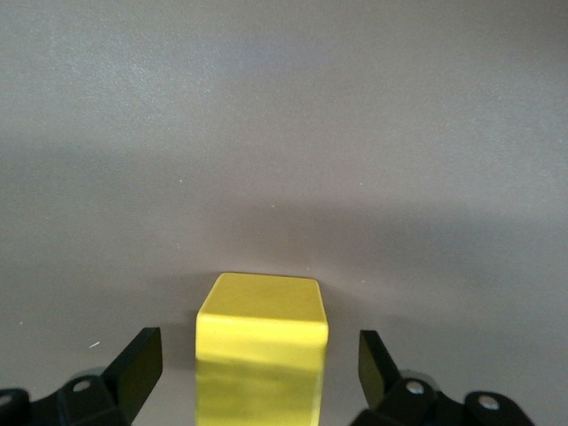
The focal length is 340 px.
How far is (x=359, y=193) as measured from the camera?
165mm

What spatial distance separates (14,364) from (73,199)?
0.319 feet

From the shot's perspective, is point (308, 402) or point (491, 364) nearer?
point (308, 402)

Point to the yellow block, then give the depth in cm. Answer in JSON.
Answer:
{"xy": [263, 351], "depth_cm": 13.0}

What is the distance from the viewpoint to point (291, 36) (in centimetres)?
15.3

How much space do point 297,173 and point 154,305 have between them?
0.325 feet

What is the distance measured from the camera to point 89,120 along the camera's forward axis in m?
0.159

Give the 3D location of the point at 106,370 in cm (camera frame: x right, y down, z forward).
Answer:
(-6.1, 5.3, 11.5)

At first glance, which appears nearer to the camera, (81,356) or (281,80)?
(281,80)

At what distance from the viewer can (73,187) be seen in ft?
0.540

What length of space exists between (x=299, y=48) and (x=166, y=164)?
0.081 metres

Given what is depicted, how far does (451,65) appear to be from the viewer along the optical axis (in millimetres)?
154

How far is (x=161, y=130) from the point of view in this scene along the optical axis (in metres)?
0.160

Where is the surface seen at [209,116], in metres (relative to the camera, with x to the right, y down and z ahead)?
(-0.036, -0.045, 0.159)

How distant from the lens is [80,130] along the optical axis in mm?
160

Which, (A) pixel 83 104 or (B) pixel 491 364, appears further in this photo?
(B) pixel 491 364

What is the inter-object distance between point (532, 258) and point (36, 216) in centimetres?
24.7

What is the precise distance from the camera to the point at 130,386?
12.0 cm
